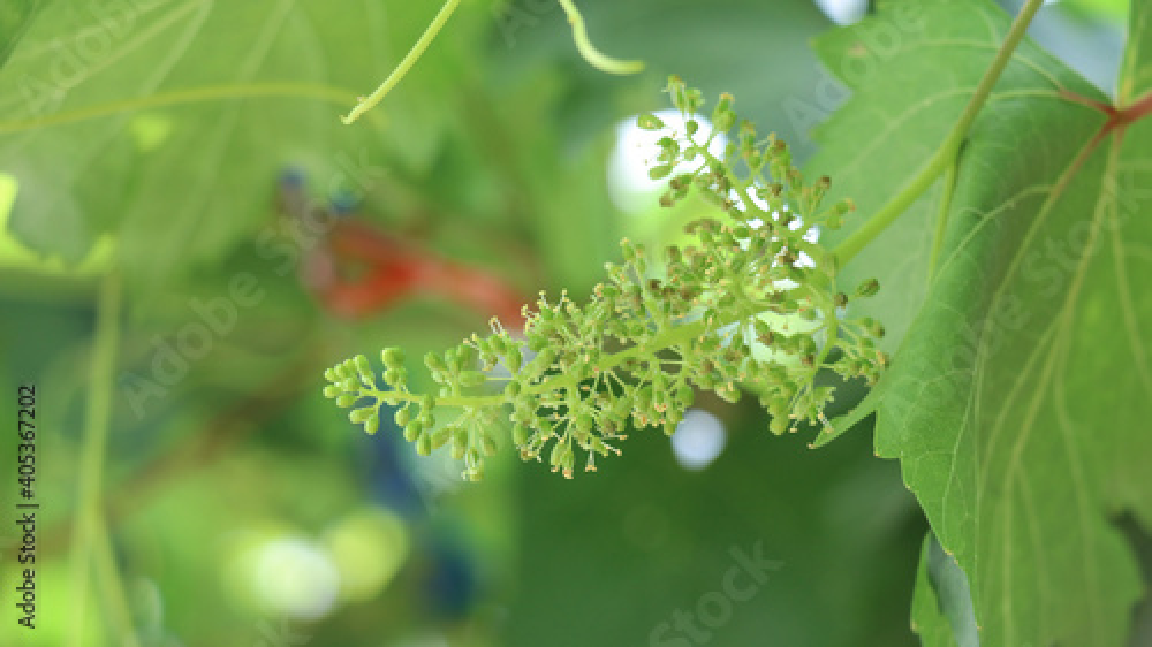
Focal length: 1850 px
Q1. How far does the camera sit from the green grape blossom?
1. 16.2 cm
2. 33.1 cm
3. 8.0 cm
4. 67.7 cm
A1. 2

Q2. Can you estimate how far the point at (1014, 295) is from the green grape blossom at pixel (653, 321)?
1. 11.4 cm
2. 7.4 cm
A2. 2

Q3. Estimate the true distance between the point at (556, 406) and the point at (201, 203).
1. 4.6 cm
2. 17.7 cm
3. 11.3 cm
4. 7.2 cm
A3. 2

